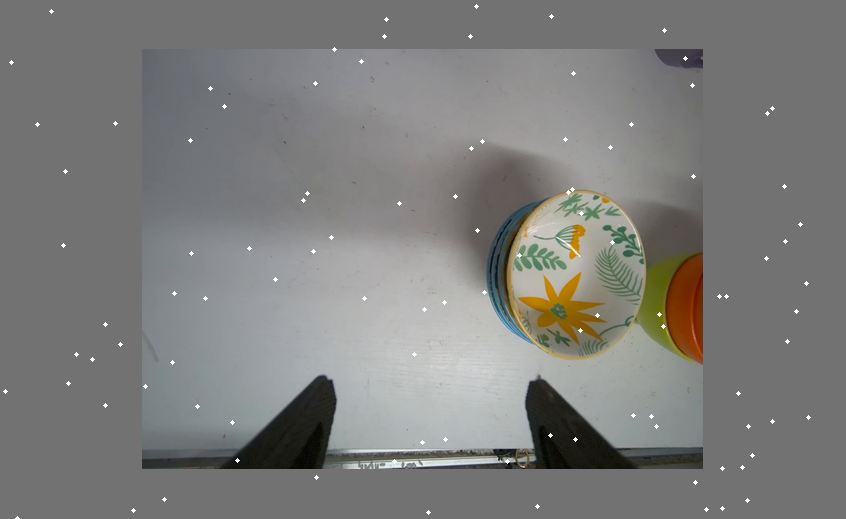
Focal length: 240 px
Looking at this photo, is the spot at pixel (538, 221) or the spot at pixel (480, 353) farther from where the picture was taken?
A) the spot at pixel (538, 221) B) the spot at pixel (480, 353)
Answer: B
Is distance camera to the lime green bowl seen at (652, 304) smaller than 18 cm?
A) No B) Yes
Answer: A
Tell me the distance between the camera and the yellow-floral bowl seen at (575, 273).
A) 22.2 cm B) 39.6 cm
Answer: A
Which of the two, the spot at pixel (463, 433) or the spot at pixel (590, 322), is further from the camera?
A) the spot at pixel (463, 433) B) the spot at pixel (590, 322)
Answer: A
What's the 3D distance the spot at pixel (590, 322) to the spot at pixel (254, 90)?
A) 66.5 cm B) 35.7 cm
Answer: B
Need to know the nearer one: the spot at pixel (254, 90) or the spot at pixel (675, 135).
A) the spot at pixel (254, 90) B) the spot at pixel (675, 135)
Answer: A
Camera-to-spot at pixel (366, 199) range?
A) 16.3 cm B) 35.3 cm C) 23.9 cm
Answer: C
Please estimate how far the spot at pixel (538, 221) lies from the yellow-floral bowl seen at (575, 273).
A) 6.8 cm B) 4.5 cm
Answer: A
